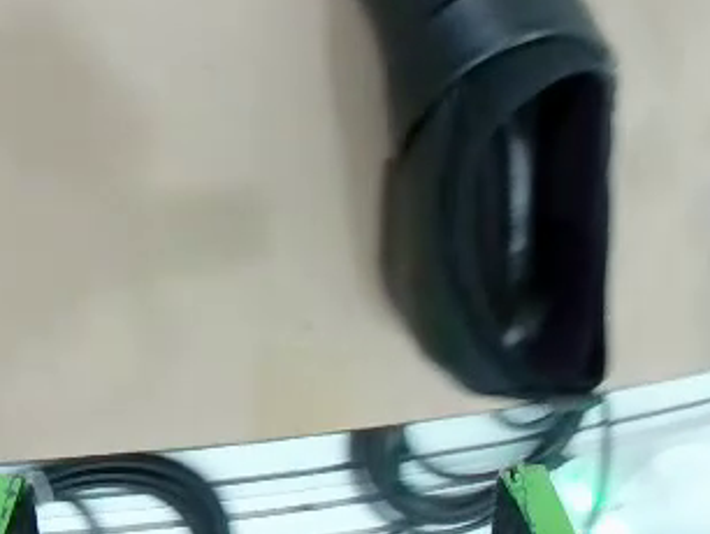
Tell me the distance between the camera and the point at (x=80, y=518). 49.4 cm.
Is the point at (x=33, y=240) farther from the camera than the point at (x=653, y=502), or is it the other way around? The point at (x=653, y=502).
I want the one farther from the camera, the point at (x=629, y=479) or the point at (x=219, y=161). The point at (x=629, y=479).
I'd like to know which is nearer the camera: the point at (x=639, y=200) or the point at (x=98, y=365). The point at (x=98, y=365).
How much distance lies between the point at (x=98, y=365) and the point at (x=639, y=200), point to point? 24.9 cm.
